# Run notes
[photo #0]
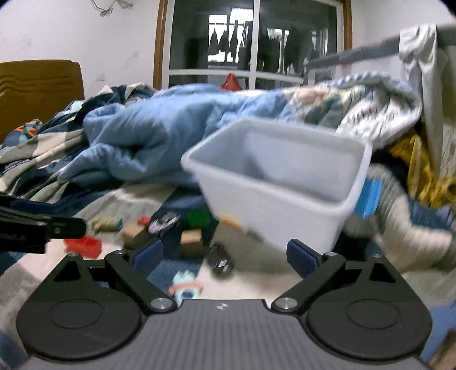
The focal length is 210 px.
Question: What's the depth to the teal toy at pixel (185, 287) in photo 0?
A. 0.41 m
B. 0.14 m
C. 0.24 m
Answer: C. 0.24 m

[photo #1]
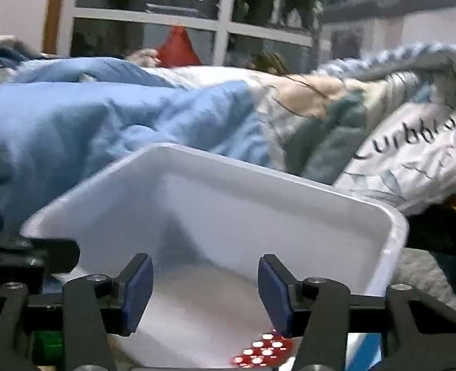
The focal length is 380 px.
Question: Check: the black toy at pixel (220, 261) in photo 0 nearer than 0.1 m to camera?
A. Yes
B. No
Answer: B. No

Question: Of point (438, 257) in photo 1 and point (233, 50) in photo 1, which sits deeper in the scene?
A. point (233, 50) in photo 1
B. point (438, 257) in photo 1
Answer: A. point (233, 50) in photo 1

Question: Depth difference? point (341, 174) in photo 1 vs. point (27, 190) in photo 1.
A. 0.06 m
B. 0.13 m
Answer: A. 0.06 m

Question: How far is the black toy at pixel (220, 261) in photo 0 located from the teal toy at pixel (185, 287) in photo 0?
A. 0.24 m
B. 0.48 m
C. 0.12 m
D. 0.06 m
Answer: D. 0.06 m

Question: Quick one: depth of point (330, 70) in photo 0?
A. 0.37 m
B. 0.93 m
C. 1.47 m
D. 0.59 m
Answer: B. 0.93 m

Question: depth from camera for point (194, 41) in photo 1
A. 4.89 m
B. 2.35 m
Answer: B. 2.35 m

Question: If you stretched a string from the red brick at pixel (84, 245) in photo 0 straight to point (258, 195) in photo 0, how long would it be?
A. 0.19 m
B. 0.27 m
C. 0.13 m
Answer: B. 0.27 m

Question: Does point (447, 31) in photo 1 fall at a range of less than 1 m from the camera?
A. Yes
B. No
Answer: A. Yes

